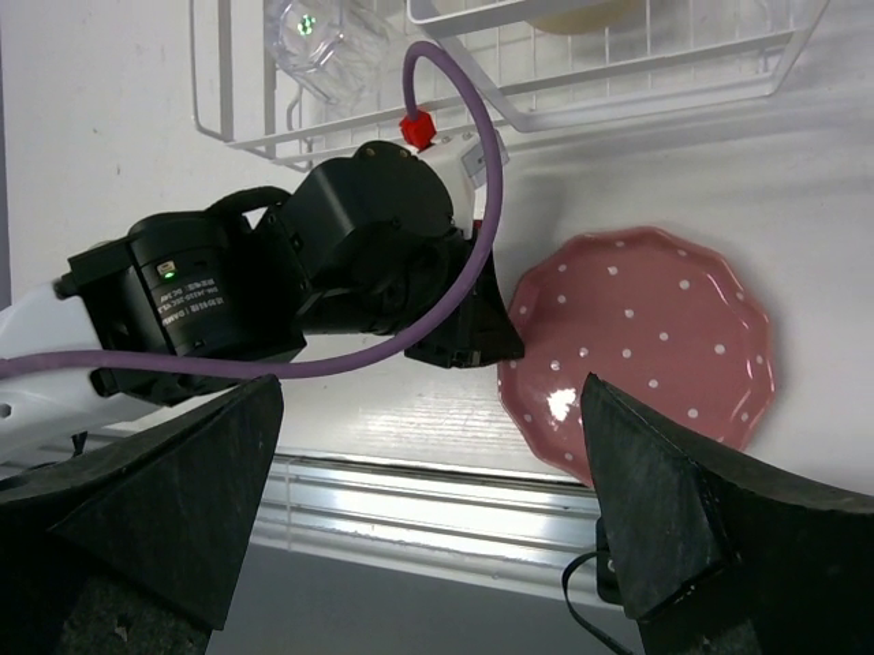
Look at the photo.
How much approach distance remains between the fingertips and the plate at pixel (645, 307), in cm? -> 18.3 centimeters
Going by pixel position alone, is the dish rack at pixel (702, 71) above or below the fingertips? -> above
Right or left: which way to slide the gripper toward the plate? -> right
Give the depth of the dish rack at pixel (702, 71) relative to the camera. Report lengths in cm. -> 38.2 centimeters
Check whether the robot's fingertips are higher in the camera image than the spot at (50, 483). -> yes
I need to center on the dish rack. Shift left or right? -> right
